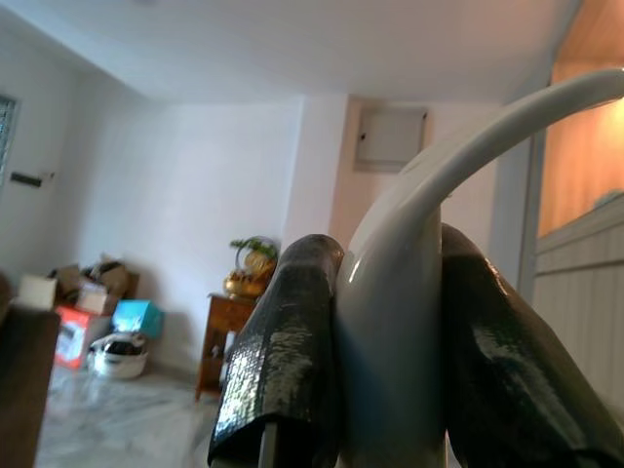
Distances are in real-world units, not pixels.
The vector from the point at (378, 315) to the point at (398, 245) has a length of 1.2 centimeters.
In camera coordinates, the point at (406, 211) has a depth of 6.6 centimeters.
The point at (366, 447) appears at a camera distance of 6.7 centimeters.
The estimated distance from the point at (408, 320) to the point at (389, 247) is 1.2 centimeters.
